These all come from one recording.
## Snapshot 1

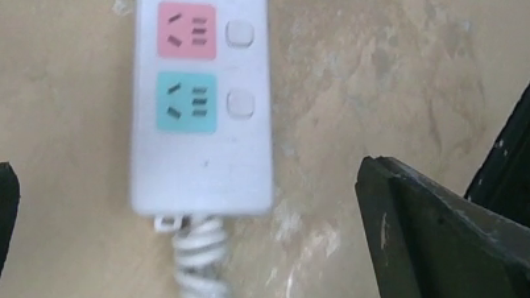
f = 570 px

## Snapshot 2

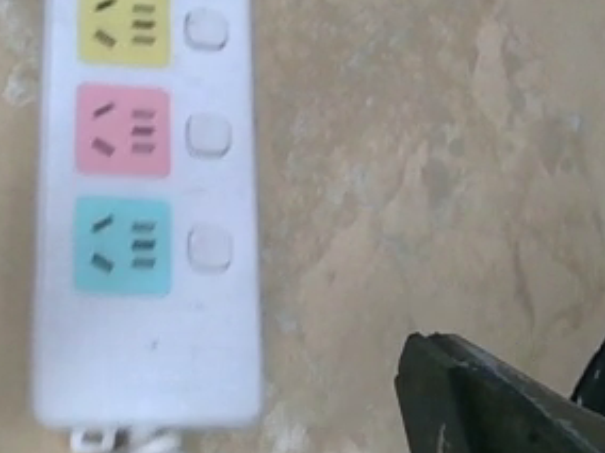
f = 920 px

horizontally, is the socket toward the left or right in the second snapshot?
left
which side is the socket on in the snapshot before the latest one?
left
